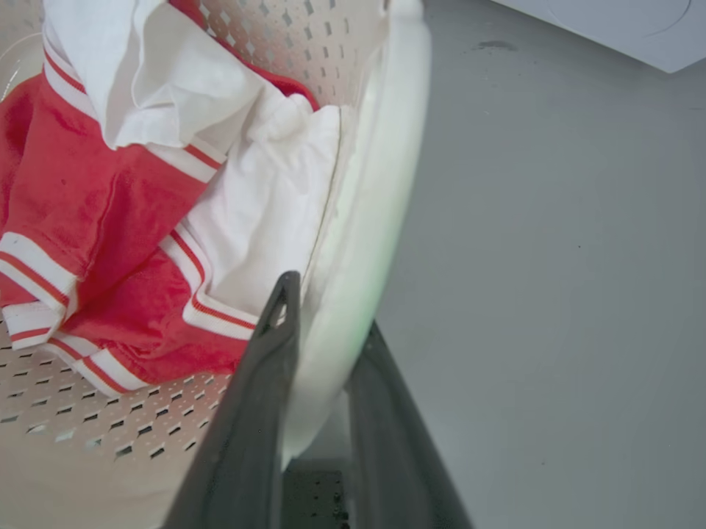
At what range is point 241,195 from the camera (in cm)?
18.0

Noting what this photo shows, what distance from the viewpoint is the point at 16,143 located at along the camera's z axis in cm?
18.3

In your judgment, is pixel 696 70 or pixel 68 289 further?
pixel 696 70

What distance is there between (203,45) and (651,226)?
19.84 inches

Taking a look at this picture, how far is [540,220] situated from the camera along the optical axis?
0.44 meters

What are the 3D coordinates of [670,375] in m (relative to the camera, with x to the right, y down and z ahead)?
(0.359, 0.126, 0.440)

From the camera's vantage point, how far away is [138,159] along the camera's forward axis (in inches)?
6.15

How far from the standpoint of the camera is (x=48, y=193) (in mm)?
159

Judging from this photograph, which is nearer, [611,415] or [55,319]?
[55,319]

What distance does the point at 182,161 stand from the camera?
164mm

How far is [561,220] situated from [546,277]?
0.07 meters

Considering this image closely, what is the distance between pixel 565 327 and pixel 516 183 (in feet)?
0.58

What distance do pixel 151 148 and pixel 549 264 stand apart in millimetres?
430

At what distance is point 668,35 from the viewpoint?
0.39 meters

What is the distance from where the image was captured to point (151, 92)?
0.503 feet

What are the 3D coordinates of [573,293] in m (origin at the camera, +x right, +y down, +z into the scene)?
(0.253, 0.033, 0.445)

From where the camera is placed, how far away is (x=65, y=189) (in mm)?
158

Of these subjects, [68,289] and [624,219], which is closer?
[68,289]

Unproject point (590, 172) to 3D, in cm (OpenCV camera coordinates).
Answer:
(27.0, -10.6, 44.0)

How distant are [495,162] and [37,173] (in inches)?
16.86

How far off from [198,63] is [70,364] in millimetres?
167
